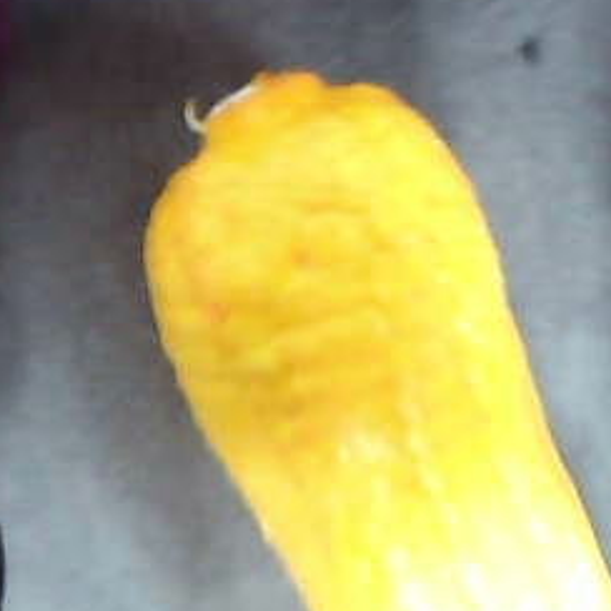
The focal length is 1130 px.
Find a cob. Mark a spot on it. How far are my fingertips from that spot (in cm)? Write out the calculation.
Where the fingertips would meet: pixel (389, 554), depth ≈ 13.3 cm
Cob: pixel (396, 502), depth ≈ 13.8 cm
Ahead = object depth − fingertip depth = 13.8 − 13.3 = 0.5 cm
Right of the fingertips ≈ 0.1 cm
Down from the fingertips ≈ -0.5 cm
Total distance = √(ahead² + right² + down²) = √(0.5² + 0.1² + (-0.5)²) = 0.7 cm
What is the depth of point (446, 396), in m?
0.138
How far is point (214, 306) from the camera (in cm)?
13.9
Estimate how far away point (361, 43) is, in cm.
17.4
